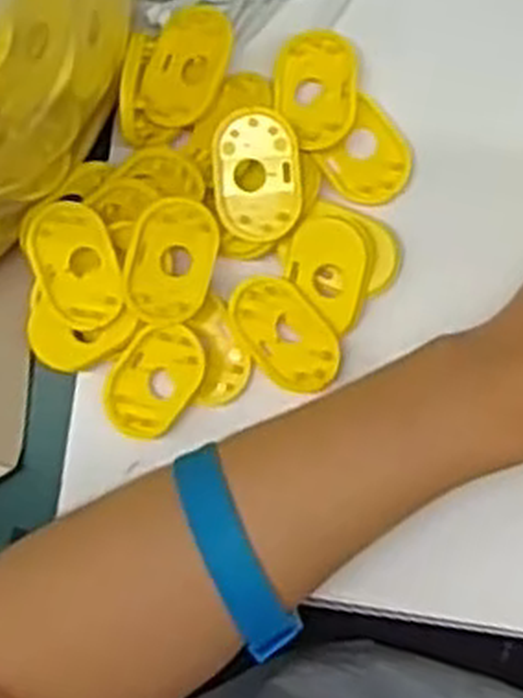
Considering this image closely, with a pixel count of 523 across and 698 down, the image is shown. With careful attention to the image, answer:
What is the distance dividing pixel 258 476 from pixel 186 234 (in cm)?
10.9

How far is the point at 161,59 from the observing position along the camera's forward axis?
1.578ft

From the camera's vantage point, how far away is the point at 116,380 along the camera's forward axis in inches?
19.25

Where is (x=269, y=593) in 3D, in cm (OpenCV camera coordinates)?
(0.3, 9.4, 42.8)

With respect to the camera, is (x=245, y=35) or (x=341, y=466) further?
(x=245, y=35)

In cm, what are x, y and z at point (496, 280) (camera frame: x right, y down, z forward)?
(10.7, -3.1, 49.7)

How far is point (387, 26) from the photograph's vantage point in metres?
0.48

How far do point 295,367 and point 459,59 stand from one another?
0.16 m

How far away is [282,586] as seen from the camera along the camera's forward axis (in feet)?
1.41

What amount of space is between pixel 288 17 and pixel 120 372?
0.17 m

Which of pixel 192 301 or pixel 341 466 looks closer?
pixel 341 466

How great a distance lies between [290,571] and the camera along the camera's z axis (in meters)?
0.43

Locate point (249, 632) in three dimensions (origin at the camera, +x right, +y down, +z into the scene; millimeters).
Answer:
(-4, 110, 433)

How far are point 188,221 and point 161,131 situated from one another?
0.160ft

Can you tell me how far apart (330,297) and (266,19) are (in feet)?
0.43

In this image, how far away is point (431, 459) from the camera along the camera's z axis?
41.8 cm

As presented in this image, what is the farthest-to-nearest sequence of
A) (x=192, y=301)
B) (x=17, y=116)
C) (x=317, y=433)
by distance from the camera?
(x=192, y=301) > (x=317, y=433) > (x=17, y=116)

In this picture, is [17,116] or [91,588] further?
[91,588]

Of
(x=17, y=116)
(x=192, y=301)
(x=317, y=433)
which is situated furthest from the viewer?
(x=192, y=301)

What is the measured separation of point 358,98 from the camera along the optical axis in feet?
1.54

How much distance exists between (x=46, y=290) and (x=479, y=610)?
0.23m

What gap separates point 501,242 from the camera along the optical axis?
1.627 feet

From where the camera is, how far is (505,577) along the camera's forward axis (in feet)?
1.53
